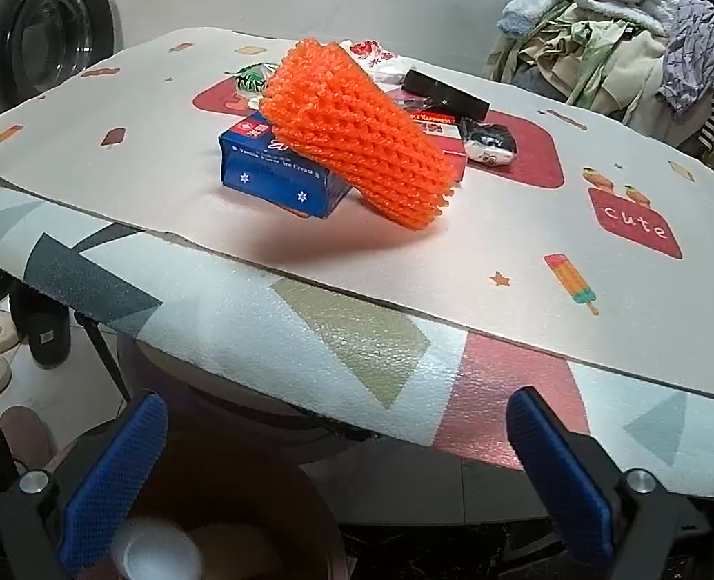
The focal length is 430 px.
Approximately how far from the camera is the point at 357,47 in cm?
45.2

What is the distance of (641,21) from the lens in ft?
2.028

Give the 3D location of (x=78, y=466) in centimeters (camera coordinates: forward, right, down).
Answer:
(6.9, -5.7, 3.7)

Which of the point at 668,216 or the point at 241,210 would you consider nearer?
the point at 241,210

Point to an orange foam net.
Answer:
(359, 138)

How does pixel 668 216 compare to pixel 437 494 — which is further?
pixel 437 494

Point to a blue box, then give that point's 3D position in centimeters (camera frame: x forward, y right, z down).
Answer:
(269, 172), at (25.4, -5.4, -7.3)

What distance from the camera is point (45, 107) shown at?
0.372m

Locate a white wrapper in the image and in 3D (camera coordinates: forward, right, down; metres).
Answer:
(490, 145), at (0.334, 0.114, -0.122)

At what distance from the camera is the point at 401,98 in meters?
0.373

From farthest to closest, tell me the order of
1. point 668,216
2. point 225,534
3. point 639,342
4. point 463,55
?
point 463,55 → point 225,534 → point 668,216 → point 639,342

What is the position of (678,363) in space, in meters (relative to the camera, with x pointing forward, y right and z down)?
(0.207, 0.202, 0.047)

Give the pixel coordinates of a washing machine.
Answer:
(41,21)

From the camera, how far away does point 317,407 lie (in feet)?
0.628

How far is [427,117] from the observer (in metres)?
0.349

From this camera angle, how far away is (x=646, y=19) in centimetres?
61.3

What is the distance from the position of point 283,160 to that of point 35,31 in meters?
1.175

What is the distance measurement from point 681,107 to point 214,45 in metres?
0.860

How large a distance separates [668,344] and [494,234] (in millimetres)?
142

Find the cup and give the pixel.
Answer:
[162,558]

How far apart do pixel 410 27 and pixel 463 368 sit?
1213 millimetres

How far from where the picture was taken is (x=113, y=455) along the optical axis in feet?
0.249

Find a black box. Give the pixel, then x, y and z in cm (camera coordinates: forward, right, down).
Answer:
(445, 93), at (36.8, 8.6, -18.6)
